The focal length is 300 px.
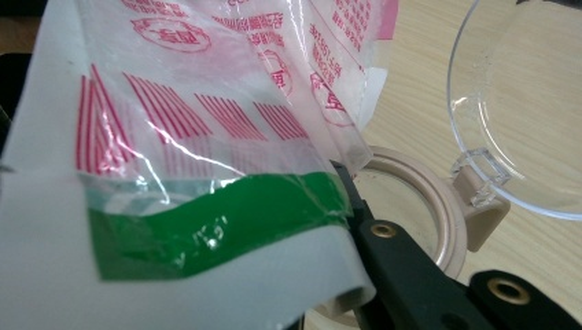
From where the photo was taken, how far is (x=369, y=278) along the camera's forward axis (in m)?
0.066

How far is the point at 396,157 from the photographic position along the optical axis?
13.2 centimetres

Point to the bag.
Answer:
(221, 222)

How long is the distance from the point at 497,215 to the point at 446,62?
242 mm

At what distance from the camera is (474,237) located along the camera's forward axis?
162 mm

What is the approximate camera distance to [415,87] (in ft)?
1.004

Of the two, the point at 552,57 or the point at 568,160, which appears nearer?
the point at 568,160

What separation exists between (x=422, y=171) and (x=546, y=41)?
1.069 ft

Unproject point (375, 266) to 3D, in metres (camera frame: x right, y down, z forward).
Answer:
(0.018, 0.022, 0.065)

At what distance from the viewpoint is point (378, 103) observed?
29.8cm

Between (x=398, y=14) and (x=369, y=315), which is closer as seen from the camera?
(x=369, y=315)

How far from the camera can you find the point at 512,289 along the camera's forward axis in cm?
5.9

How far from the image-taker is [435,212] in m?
0.126

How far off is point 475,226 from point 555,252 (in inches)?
3.50

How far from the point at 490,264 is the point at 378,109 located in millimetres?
162

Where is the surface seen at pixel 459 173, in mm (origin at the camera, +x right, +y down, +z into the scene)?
(72, 4, 127)

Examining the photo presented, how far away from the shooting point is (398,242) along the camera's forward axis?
7.0 cm

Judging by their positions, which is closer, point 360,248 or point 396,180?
point 360,248
